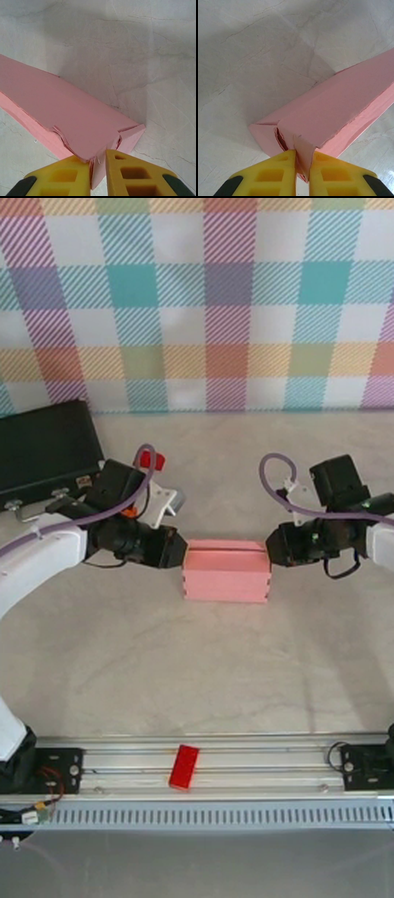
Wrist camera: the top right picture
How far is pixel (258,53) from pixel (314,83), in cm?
I'd say 8.7 cm.
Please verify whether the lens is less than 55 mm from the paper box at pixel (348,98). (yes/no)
No.
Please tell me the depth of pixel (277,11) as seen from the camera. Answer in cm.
The camera is 21.4 cm from pixel (277,11).
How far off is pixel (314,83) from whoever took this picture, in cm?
23.3 cm or so.
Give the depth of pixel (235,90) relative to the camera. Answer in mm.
Roughly 183 mm.
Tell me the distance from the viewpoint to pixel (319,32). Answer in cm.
I'd estimate 24.4 cm.
